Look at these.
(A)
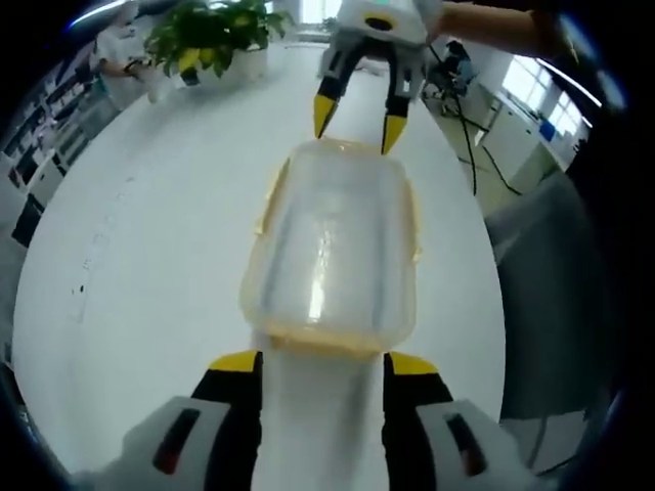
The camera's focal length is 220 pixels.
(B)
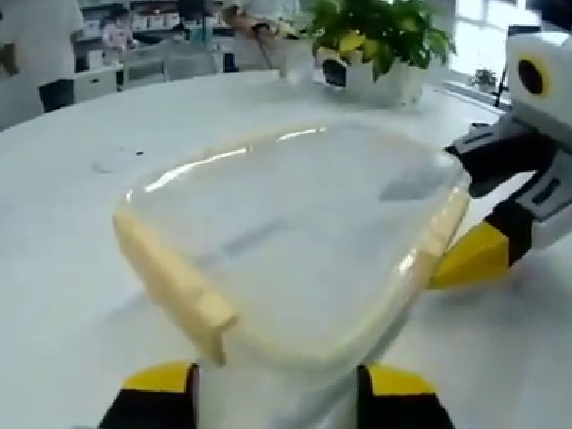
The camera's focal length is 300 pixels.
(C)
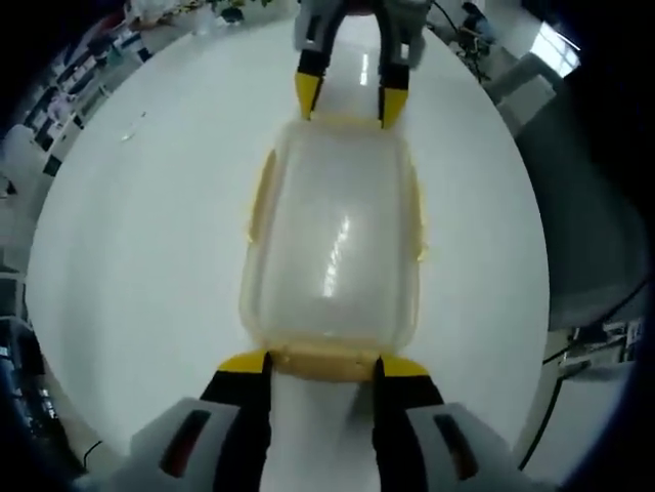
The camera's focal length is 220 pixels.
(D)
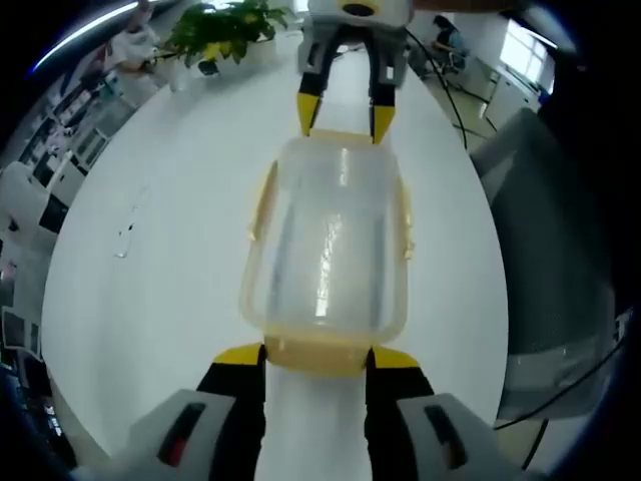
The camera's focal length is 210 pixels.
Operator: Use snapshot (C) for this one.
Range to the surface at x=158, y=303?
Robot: approx. 5.2 in
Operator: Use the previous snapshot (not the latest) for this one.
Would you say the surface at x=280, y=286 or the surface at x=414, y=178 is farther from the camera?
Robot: the surface at x=414, y=178
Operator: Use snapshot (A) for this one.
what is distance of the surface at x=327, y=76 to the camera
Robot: approx. 6.3 in
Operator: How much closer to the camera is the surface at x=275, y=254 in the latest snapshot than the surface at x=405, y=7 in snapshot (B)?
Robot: 12.4 in
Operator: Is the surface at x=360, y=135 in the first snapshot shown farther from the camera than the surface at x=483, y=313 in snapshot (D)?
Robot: yes
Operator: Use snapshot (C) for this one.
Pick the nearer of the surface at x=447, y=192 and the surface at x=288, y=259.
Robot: the surface at x=288, y=259
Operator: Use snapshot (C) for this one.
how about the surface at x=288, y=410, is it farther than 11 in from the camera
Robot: no
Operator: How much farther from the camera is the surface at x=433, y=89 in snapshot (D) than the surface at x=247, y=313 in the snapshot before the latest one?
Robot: 79.7 in
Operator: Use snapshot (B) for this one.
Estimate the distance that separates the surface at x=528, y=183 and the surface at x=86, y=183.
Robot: approx. 14.7 in
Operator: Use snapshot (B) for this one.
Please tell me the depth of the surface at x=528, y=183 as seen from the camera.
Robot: approx. 5.2 in
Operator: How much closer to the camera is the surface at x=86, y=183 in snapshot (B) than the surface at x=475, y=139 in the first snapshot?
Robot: 82.6 in
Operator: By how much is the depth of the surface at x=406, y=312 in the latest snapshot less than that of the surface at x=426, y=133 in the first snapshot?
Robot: 6.9 in
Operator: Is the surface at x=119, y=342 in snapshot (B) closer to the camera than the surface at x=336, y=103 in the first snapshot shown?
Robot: yes
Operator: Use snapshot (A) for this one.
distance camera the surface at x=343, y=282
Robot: approx. 8.3 in
